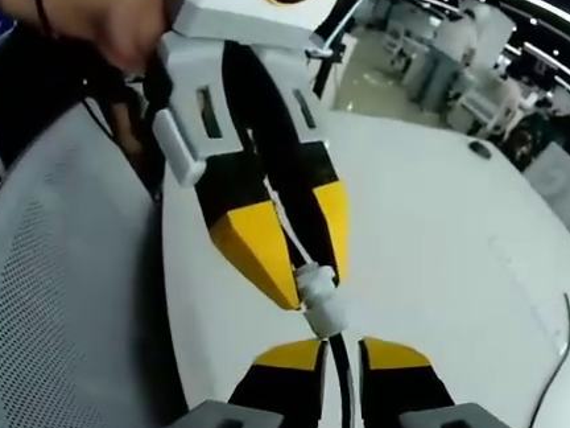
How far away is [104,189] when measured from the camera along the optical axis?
27.5 cm

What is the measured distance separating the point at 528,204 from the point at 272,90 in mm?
940

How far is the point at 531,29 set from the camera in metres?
2.726

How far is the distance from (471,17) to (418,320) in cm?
382.2

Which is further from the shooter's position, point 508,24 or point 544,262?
point 508,24

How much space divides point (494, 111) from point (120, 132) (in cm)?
307.9

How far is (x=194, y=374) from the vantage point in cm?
22.4

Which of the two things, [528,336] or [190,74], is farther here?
[528,336]

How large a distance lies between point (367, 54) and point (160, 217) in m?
4.857

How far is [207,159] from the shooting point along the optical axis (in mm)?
97

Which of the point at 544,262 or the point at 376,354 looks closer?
the point at 376,354

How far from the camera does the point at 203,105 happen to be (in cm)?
10.3

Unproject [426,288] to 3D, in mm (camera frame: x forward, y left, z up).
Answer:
(350, -198, -109)

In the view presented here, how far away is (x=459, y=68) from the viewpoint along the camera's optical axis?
251.5cm

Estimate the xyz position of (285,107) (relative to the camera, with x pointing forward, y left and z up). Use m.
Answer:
(0.127, 0.001, 0.050)

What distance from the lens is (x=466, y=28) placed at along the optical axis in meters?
2.251

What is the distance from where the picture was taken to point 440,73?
272.6 cm

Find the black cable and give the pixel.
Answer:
[347,404]
